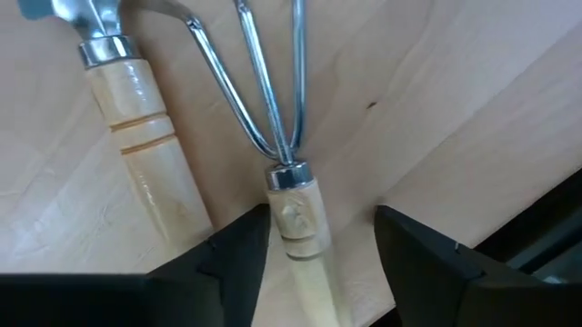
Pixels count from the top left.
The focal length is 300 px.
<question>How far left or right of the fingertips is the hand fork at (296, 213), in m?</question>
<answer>Left: 0.009 m</answer>
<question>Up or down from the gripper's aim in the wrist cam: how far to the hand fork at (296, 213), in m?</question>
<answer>Up: 0.009 m</answer>
